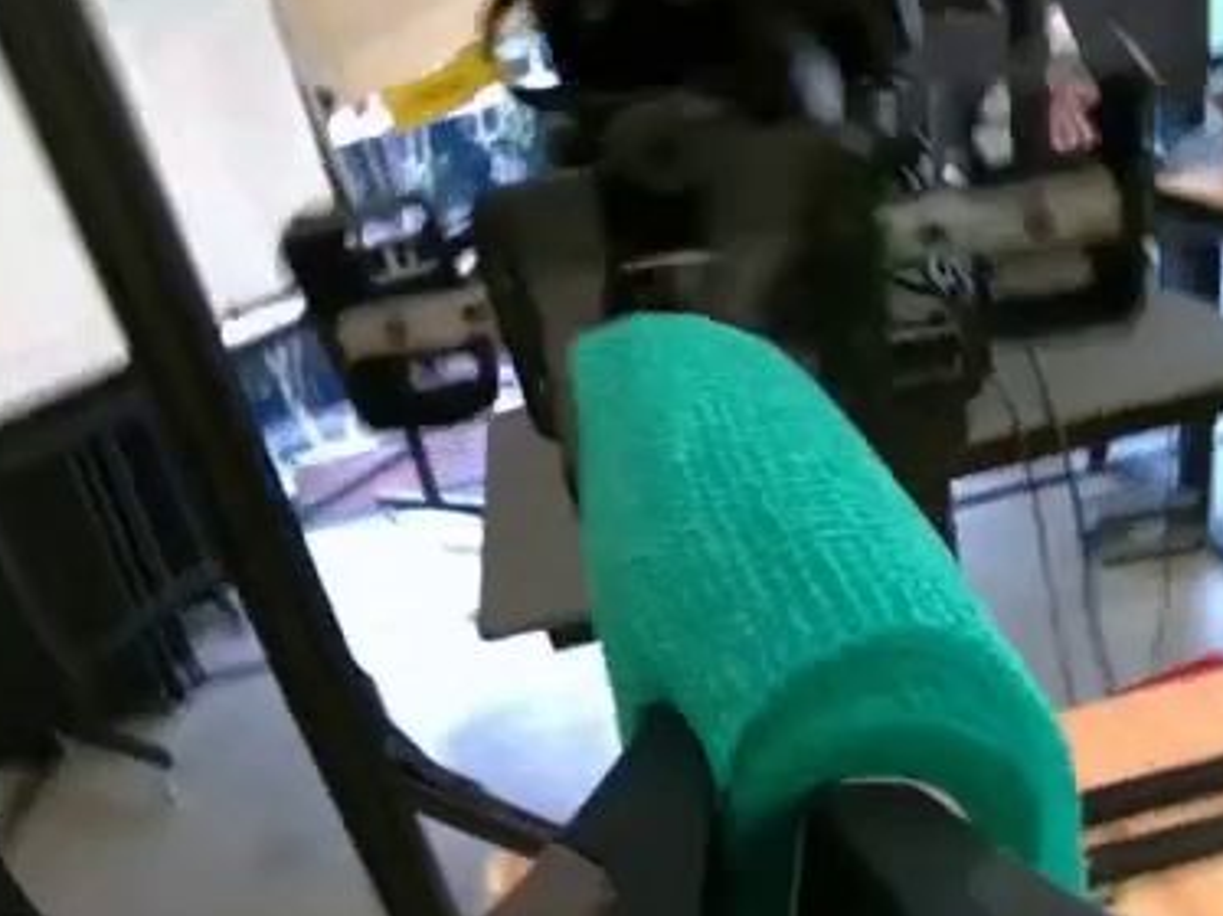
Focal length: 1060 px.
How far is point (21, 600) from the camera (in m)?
2.37
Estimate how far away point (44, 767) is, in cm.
260.7
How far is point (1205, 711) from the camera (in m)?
0.84
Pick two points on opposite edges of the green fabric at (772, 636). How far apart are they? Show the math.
Real size ≈ 3.6 cm
Endpoints: (619, 704), (952, 559)
Size in pixels = √((952 - 619)² + (704 - 559)²) = 363 px
